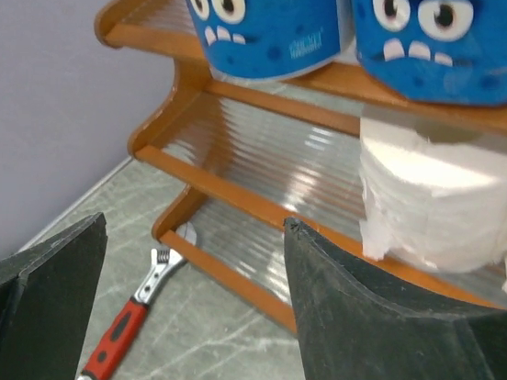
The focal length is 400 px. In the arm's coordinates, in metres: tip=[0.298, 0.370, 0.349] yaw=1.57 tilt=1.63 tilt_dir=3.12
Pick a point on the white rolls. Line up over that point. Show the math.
White rolls: at (435, 195)
Where the gripper would land: below the picture
Offset right in the picture: about 0.110 m
Offset up in the picture: about 0.056 m
Picture right, in the arm's axes = (cos(yaw), sin(yaw)) = (cos(1.57), sin(1.57)) = (0.001, 1.000)
Picture up, in the arm's axes = (-sin(yaw), cos(yaw)) = (-1.000, 0.001)
Move = offset right * picture right + offset up * picture up = 0.110 * (0.001, 1.000) + 0.056 * (-1.000, 0.001) = (-0.056, 0.110) m
New position = tip + move = (0.298, 0.370) + (-0.056, 0.110) = (0.242, 0.480) m
Length of the move = sqrt((-0.056)^2 + 0.110^2) = 0.123 m
Already lined up (within 0.02 m)? 0.123 >= 0.02, so no
